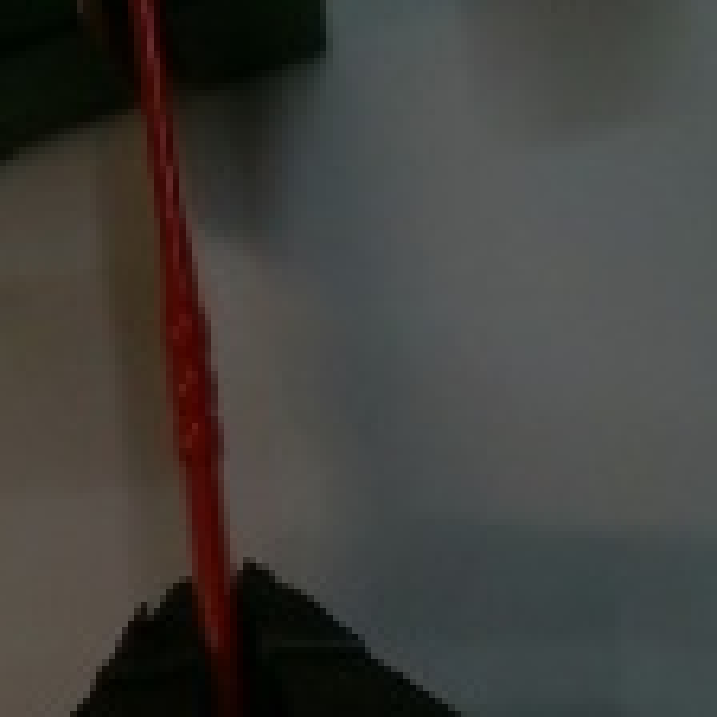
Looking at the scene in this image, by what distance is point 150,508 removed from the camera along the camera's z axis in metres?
0.166

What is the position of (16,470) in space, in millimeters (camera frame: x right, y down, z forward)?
(-59, 14, 167)

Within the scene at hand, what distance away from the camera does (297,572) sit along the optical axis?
0.166m

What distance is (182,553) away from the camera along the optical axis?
16.6 cm

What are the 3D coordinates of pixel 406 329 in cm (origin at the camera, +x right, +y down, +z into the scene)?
(0.7, -0.3, 16.6)

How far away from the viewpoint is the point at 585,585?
0.165 metres

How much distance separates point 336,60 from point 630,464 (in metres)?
0.067

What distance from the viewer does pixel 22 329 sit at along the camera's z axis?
167 mm

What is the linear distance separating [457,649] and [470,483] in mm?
20

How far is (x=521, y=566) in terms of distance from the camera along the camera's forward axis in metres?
0.166

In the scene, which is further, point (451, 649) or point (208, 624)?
point (451, 649)

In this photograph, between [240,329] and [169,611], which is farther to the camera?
[240,329]

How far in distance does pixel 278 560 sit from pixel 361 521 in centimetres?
1.5

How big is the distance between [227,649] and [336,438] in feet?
0.178

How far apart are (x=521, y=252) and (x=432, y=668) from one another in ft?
0.170

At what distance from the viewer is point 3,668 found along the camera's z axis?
0.166m

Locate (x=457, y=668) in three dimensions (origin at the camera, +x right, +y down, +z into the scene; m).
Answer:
(0.016, 0.038, 0.165)

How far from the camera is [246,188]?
16.7cm

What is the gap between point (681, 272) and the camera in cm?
16.6

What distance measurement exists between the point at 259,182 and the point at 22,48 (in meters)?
0.049
